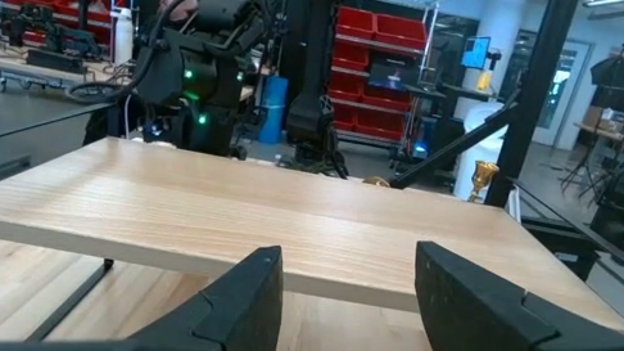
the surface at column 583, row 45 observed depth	447 centimeters.
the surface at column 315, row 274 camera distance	24 centimeters.
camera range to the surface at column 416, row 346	42 centimeters.
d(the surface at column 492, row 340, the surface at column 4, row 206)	28 centimeters.
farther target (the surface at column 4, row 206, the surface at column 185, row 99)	The surface at column 185, row 99.
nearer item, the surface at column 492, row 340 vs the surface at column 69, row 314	The surface at column 492, row 340.
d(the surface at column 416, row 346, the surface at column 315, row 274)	24 centimeters.
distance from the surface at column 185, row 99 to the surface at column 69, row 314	25 centimeters.
